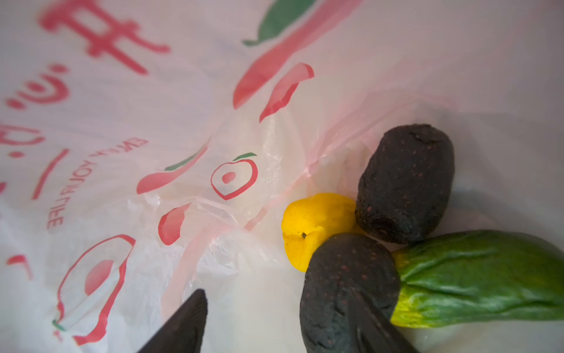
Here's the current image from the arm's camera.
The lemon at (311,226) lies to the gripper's right.
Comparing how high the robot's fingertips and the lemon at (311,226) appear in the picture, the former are lower.
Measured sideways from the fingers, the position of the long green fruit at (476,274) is 10.8 cm right.
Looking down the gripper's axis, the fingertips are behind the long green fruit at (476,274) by 1.4 cm.
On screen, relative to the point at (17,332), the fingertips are higher.
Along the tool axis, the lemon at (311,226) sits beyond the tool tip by 7.6 cm.
